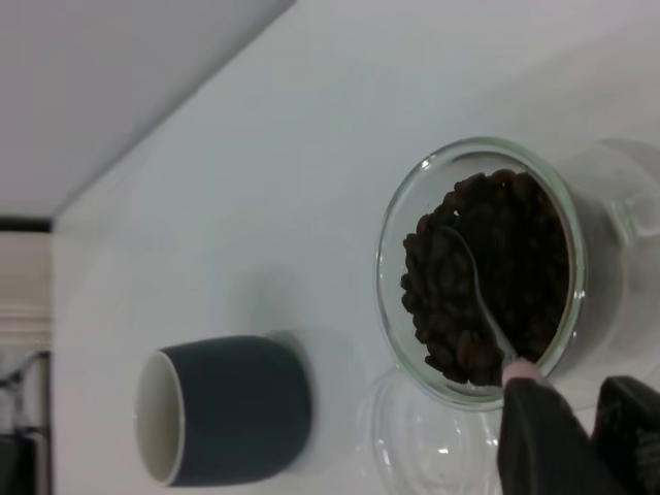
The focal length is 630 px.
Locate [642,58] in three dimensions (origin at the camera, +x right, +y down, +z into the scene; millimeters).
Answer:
(123, -75, 244)

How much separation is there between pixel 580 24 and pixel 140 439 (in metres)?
0.34

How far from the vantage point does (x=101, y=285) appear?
749 mm

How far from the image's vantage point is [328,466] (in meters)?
0.39

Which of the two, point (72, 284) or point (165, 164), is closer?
point (165, 164)

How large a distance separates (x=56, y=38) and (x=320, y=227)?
0.904 ft

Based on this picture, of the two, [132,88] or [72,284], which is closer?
[132,88]

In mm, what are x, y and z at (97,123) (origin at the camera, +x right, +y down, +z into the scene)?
(-229, -131, 638)

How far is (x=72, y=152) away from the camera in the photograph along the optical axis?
70.6cm

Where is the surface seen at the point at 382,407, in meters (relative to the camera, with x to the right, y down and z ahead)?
(0.032, 0.086, 0.350)

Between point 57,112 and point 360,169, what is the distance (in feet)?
1.25

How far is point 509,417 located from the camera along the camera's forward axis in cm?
11.9

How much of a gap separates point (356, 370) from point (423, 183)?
0.17m

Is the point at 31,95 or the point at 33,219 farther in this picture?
the point at 33,219

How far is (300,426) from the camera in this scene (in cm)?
39.3

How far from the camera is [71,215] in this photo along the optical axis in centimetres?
85.9

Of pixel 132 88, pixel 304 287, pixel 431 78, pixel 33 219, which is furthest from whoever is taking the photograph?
pixel 33 219

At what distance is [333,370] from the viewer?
1.268ft

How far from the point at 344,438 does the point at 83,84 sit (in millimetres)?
396

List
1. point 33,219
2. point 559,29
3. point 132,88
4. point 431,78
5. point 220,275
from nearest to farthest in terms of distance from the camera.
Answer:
point 559,29
point 431,78
point 220,275
point 132,88
point 33,219

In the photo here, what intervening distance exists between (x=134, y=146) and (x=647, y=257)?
565 millimetres

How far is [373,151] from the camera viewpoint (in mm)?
366

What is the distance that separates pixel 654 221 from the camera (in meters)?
0.24
